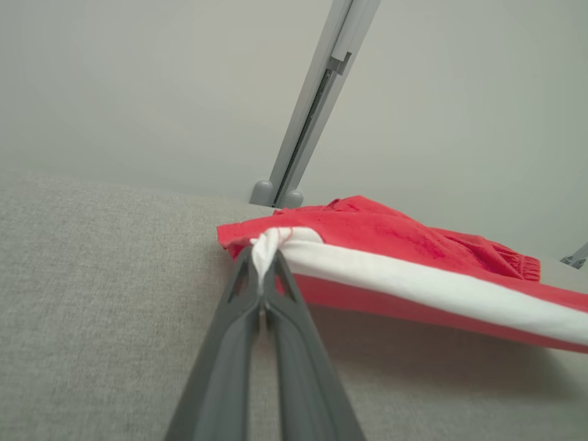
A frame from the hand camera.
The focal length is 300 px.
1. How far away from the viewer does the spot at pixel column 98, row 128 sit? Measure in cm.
49.1
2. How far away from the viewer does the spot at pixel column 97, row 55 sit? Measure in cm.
43.0
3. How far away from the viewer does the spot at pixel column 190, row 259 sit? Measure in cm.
20.4
